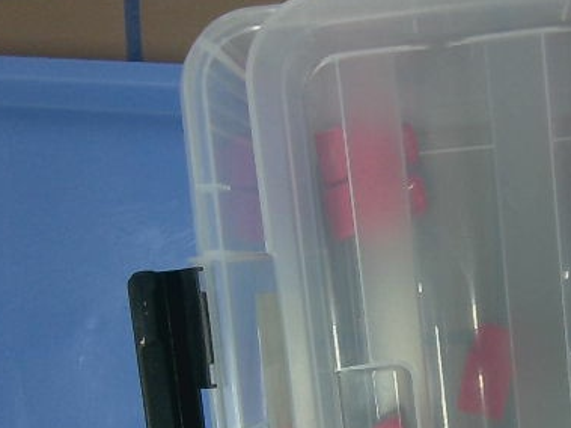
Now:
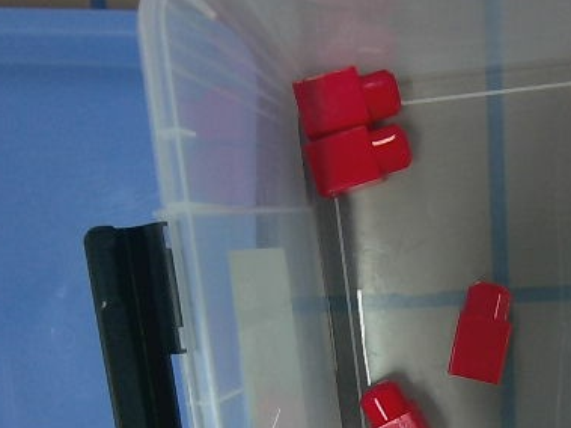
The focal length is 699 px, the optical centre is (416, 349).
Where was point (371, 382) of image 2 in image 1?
[380, 416]
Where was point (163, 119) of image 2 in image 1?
[202, 175]
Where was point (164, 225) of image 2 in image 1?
[200, 270]
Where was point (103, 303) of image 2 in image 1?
[142, 341]
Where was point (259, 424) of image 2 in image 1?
out of view
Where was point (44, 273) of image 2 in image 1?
[74, 305]
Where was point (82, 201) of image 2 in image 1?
[113, 238]
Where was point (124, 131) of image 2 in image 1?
[155, 174]
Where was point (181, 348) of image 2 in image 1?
[211, 384]
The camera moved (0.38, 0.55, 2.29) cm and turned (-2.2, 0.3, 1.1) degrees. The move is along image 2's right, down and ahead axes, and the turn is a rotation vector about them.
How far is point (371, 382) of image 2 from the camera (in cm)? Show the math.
Match in image 1: (380, 416)
Lens distortion: small
Without the rotation = (380, 416) rotated by (2.2, -0.3, -1.1) degrees = (377, 390)
Parallax in y = 390 − 382 = 8 px, too small to triangulate
Estimated depth ≈ 44.9 cm
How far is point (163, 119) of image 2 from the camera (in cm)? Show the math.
Match in image 1: (202, 175)
Lens distortion: small
Without the rotation = (202, 175) rotated by (2.2, -0.3, -1.1) degrees = (192, 150)
Parallax in y = 150 − 119 = 31 px
Pixels from centre = 150 − 349 = -199 px
Depth = (focal length × move down − pixels from centre × move ahead) / parallax = (699 × 0.55 − (-199) × 2.29) / 31 = (384.45 − (-455.71)) / 31 = 840.16 / 31 = 27.1 cm
